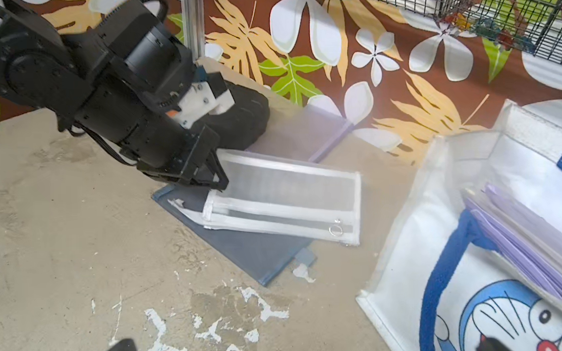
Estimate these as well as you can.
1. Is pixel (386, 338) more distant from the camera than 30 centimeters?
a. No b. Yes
b
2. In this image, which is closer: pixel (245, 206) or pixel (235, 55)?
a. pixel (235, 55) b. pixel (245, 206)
b
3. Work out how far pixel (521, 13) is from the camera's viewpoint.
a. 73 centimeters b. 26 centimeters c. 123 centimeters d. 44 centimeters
d
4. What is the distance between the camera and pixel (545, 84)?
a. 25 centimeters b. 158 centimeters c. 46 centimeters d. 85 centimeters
c
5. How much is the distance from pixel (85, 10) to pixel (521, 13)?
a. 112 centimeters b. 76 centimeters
b
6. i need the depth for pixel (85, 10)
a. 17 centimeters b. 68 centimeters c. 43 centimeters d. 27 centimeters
b
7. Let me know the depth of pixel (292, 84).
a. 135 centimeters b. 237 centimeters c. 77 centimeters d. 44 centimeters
c
